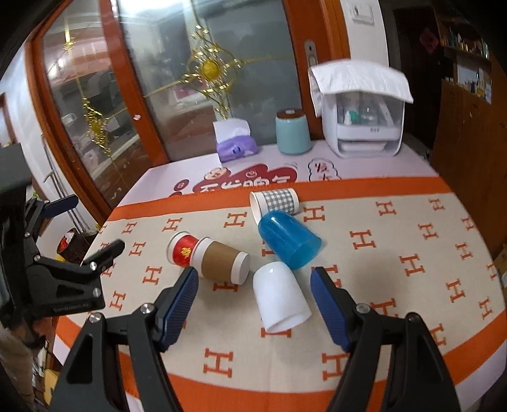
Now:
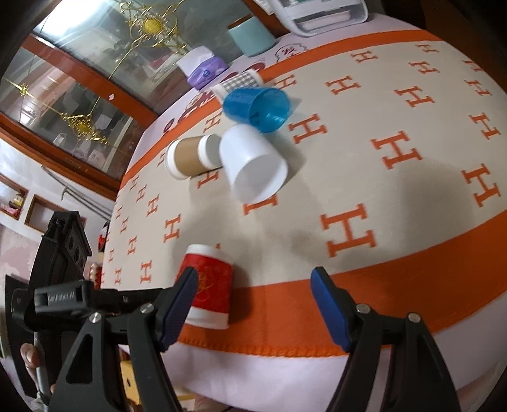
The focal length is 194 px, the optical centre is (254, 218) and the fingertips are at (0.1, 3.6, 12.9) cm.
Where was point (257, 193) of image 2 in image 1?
[276, 325]
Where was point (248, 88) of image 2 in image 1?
[288, 216]
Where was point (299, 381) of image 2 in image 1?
out of view
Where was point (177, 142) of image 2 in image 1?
[209, 242]
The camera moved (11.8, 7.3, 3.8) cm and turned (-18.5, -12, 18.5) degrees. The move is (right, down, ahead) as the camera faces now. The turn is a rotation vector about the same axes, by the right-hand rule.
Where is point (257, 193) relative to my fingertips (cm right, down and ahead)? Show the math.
In image 1: (276, 325)
Lens distortion: too large to triangulate
Depth ≈ 21.7 cm
Right of the camera = (x - centre x) × depth / focal length = (257 - 254) × 21.7 / 194 = 0.3 cm
Down from the camera = (y - centre y) × depth / focal length = (193 - 218) × 21.7 / 194 = -2.8 cm
From the fingertips = (right, down, depth) - fingertips = (0.3, -2.8, 21.7) - (0.1, 3.6, 12.9) = (0.2, -6.4, 8.8) cm
Between the fingers? no
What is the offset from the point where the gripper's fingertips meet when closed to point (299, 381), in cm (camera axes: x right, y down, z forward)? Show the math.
In image 1: out of view, so can't triangulate
Depth ≈ 13.2 cm
Right of the camera ≈ 4.3 cm
Down from the camera ≈ 15.5 cm
From the fingertips = (right, down, depth) - fingertips = (4.3, 15.5, 13.2) - (0.1, 3.6, 12.9) = (4.2, 11.9, 0.3) cm
Between the fingers? no
